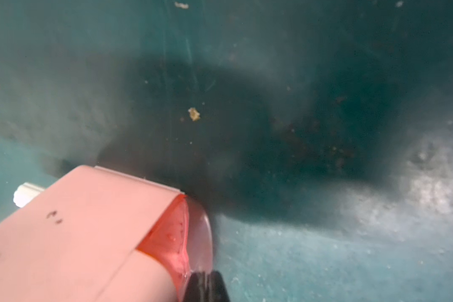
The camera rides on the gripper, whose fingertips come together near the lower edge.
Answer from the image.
Query: The red translucent tray @ column 176, row 238 sideways from the fingers: how far?
Result: Left: 0.7 cm
Query: on the wrist cam picture how far up or down is the red translucent tray @ column 176, row 238 from where the fingers aim
Result: Up: 0.9 cm
Query: wrist cam: the pink pencil sharpener @ column 33, row 276 above or below the jaws' center line, how far
Result: Up: 1.8 cm
